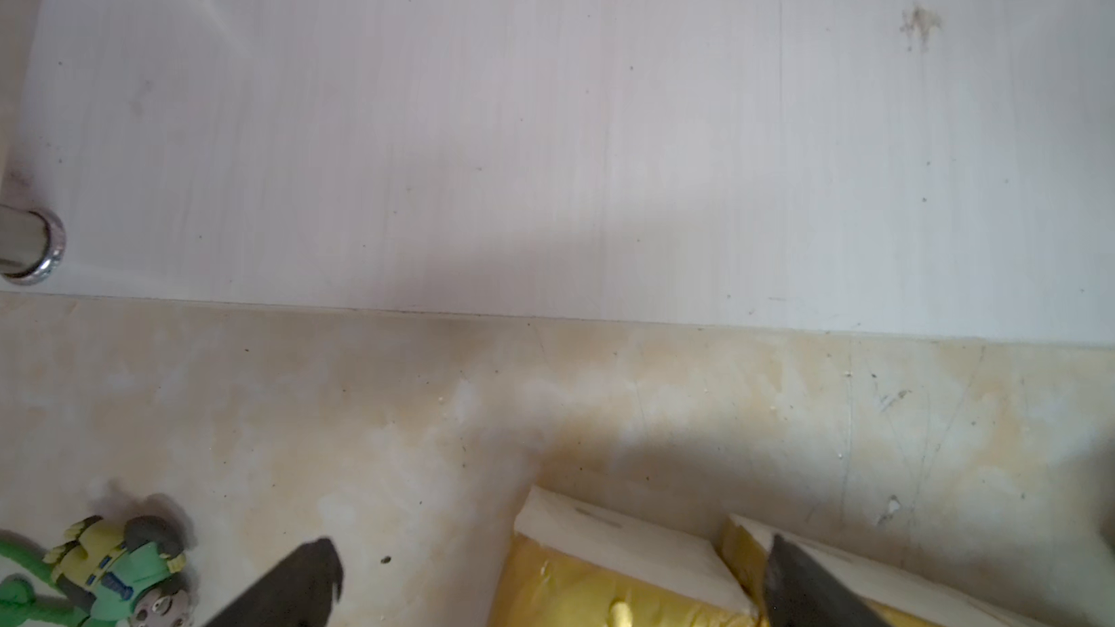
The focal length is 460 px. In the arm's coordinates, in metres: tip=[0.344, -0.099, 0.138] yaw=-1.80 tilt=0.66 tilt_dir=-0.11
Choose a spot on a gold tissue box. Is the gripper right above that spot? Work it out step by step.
Gold tissue box: at (624, 616)
Going straight down, the gripper lands at: (565, 471)
Error right in the image ≈ 0.022 m
Error up in the image ≈ -0.031 m
Image right, in the arm's axes = (cos(yaw), sin(yaw)) = (cos(-1.80), sin(-1.80)) = (-0.227, -0.974)
Image up, in the arm's axes = (-sin(yaw), cos(yaw)) = (0.974, -0.227)
Move = error right × image right + error up × image up = 0.022 × (-0.227, -0.974) + (-0.031) × (0.974, -0.227) = (-0.035, -0.014) m
Goal = tip + move = (0.344, -0.099) + (-0.035, -0.014) = (0.309, -0.113) m
Length of the move = √((-0.035)² + (-0.014)²) = 0.038 m
Lined up (within 0.02 m)? 0.038 ≥ 0.02, so no
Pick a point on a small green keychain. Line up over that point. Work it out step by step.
Small green keychain: at (112, 569)
Going straight down, the gripper lands at: (565, 471)
Error right in the image ≈ -0.215 m
Error up in the image ≈ -0.042 m
Image right, in the arm's axes = (cos(yaw), sin(yaw)) = (cos(-1.80), sin(-1.80)) = (-0.227, -0.974)
Image up, in the arm's axes = (-sin(yaw), cos(yaw)) = (0.974, -0.227)
Move = error right × image right + error up × image up = -0.215 × (-0.227, -0.974) + (-0.042) × (0.974, -0.227) = (0.008, 0.219) m
Goal = tip + move = (0.344, -0.099) + (0.008, 0.219) = (0.352, 0.120) m
Length of the move = √(0.008² + 0.219²) = 0.219 m
Already lined up (within 0.02 m)? 0.219 ≥ 0.02, so no
